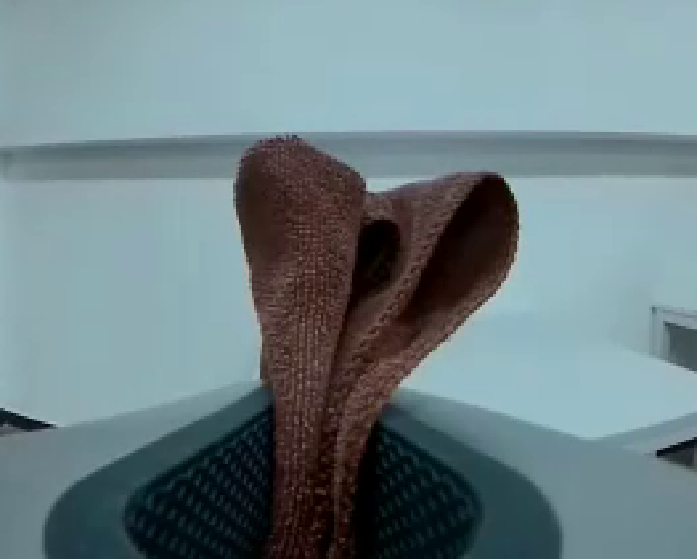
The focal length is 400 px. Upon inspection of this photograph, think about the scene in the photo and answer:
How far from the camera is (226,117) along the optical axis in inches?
55.13

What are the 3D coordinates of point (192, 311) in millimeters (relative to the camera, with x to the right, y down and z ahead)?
(-636, 145, 1595)

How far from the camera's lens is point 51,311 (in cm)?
162.4

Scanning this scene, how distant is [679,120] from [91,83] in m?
2.579

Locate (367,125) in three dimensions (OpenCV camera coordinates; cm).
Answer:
(7.3, -56.3, 139.8)

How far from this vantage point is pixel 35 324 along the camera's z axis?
64.32 inches

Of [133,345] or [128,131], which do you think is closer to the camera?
[128,131]

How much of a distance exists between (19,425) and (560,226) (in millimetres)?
2667

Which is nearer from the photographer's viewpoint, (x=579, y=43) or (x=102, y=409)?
(x=579, y=43)

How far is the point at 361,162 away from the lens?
4.975ft

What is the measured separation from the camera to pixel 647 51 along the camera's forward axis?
1.335 meters

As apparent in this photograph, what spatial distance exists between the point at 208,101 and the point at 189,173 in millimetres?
315

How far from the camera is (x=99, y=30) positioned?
4.478 ft

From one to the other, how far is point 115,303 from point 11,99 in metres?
1.116

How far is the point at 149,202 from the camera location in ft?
5.118

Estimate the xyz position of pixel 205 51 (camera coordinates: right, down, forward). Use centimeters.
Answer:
(-58.0, -90.1, 137.2)

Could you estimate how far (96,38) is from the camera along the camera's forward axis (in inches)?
53.89

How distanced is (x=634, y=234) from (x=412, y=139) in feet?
3.413

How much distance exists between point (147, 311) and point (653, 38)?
2.522 m

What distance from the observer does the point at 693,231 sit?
4.924ft
